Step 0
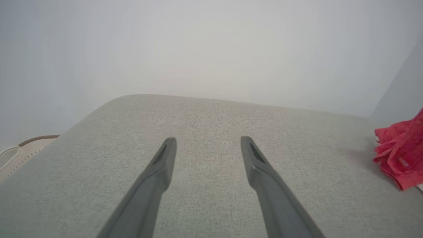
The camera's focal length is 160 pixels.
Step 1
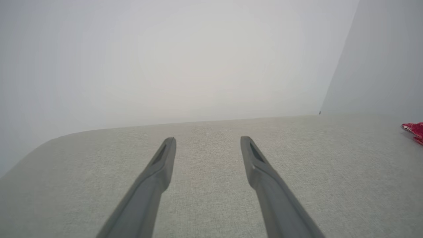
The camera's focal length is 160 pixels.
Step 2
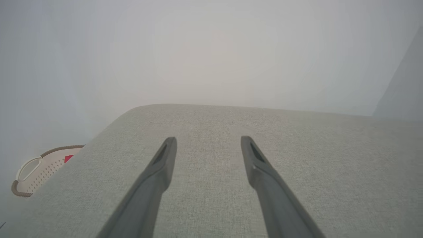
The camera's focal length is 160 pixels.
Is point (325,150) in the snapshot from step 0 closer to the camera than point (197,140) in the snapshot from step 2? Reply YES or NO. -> YES
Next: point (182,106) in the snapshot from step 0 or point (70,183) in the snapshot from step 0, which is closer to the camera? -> Point (70,183) in the snapshot from step 0
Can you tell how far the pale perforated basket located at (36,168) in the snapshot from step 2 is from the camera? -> 531 millimetres
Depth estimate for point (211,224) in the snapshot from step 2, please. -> 196 millimetres
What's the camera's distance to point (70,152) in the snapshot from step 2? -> 628 millimetres
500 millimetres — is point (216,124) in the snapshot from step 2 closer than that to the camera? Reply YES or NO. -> YES
